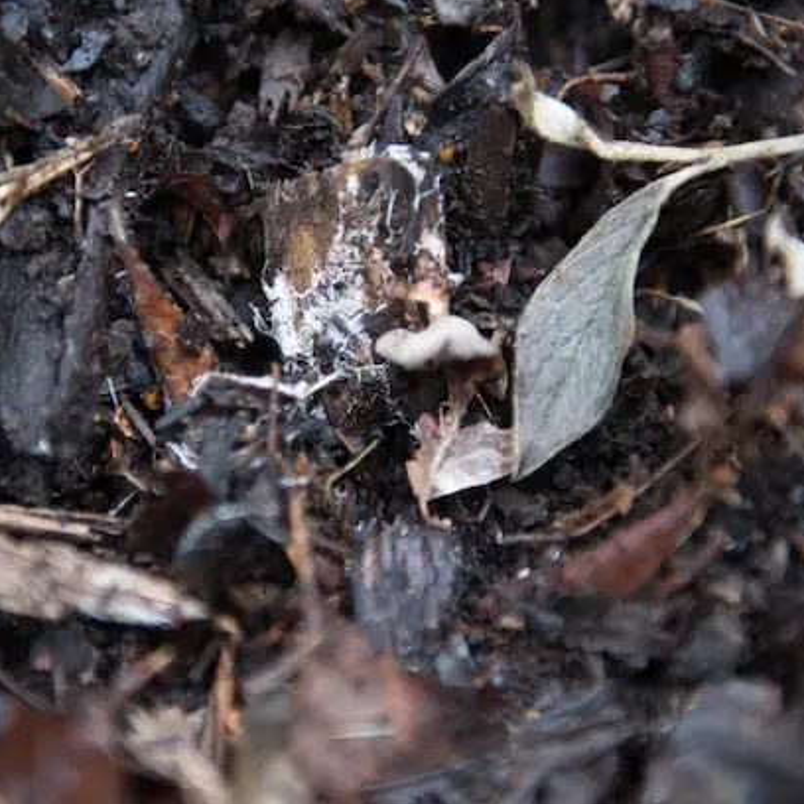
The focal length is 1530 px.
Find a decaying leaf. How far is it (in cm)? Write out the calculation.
Location: (592, 284)
Edges: (521, 477), (643, 146)
Size in pixels = √((643 - 521)² + (477 - 146)²) = 353 px
True size ≈ 5.3 cm
Distance from the camera = focal length × true size / size in pixels = 1530 × 5.3 / 353 = 23.0 cm
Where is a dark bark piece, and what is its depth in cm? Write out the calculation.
Location: (406, 588)
Edges: (397, 659), (414, 525)
Size in pixels = √((414 - 397)² + (659 - 525)²) = 135 px
True size ≈ 1.9 cm
Distance from the camera = focal length × true size / size in pixels = 1530 × 1.9 / 135 = 21.5 cm
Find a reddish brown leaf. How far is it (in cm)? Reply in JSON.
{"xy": [56, 785], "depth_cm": 17.0}
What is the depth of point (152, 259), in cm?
24.2
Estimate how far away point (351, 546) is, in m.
0.221
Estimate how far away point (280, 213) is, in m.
0.243
